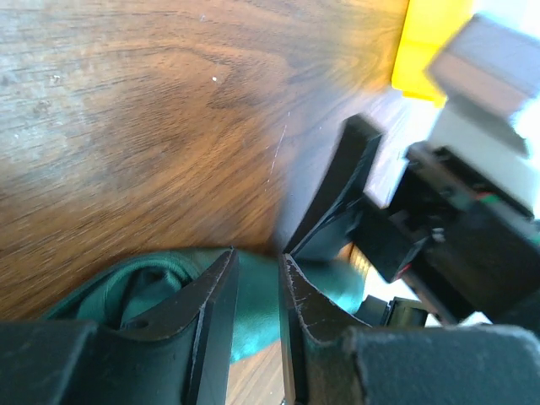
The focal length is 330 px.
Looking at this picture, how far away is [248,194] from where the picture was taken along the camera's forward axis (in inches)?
6.48

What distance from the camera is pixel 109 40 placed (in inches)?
3.16

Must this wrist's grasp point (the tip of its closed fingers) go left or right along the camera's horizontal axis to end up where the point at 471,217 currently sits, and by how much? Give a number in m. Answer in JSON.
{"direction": "right", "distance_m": 0.092}

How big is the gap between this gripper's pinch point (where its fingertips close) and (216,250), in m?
0.019

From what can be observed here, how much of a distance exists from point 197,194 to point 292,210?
0.343ft

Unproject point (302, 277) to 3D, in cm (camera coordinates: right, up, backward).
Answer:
(0.9, -2.4, -11.1)

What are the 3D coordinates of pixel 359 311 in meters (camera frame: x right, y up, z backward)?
(0.142, -0.181, -0.557)

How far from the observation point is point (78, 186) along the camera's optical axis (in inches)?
3.33

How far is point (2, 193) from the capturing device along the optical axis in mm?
70

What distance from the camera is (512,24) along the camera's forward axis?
100 millimetres

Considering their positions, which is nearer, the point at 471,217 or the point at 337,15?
the point at 471,217

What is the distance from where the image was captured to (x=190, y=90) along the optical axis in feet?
0.357

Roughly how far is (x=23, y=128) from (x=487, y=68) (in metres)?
0.126

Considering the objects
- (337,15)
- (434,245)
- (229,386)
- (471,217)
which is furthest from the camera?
(229,386)

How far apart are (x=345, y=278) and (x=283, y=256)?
11.0 centimetres

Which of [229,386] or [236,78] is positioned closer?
[236,78]

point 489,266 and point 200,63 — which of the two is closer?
point 200,63

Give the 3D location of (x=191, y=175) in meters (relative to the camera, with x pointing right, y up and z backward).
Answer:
(-0.031, 0.011, -0.123)

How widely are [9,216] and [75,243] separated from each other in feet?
0.061

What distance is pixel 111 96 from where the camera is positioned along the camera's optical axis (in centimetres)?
8.5

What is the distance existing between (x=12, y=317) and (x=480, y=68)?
0.487 feet

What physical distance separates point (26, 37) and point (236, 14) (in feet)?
0.236

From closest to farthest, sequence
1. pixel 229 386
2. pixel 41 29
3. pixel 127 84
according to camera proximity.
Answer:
pixel 41 29, pixel 127 84, pixel 229 386

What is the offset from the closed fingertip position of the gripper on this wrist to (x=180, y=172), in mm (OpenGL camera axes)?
(-26, 36, 31)

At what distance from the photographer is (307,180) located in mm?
234

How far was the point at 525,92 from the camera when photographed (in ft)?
0.311

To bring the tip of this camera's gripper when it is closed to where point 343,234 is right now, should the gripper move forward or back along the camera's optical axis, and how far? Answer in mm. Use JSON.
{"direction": "forward", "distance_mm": 70}
